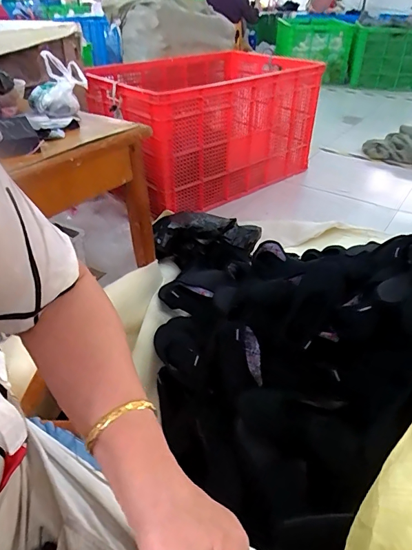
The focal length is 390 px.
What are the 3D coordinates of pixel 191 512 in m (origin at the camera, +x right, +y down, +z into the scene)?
(-0.009, 0.155, 0.258)

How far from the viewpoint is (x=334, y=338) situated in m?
0.840

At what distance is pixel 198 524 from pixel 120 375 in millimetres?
125

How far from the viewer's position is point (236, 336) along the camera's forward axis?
845mm

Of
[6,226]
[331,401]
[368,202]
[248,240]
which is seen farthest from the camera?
[368,202]

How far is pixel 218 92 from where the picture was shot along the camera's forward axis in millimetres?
1634

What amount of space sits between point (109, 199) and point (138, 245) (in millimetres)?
713

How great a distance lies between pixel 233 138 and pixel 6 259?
5.071ft

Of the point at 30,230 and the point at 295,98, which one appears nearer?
the point at 30,230

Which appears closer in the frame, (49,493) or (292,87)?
(49,493)

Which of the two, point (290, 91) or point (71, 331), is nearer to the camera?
point (71, 331)

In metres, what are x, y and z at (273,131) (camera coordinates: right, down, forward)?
(0.350, -0.745, 2.054)

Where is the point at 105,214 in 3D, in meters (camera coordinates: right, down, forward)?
(-0.425, -0.254, 1.660)

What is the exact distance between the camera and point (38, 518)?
0.342 metres

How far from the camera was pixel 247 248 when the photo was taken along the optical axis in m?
1.321

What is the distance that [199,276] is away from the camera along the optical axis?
1.232 metres

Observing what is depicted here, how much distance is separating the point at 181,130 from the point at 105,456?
1.464 metres

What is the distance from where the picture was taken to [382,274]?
829mm

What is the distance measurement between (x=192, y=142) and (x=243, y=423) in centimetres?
121.0

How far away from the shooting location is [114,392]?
12.40 inches

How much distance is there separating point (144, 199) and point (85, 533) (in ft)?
2.605

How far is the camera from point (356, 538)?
482 millimetres

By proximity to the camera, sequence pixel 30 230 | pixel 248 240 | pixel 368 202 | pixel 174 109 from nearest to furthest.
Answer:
pixel 30 230
pixel 248 240
pixel 174 109
pixel 368 202
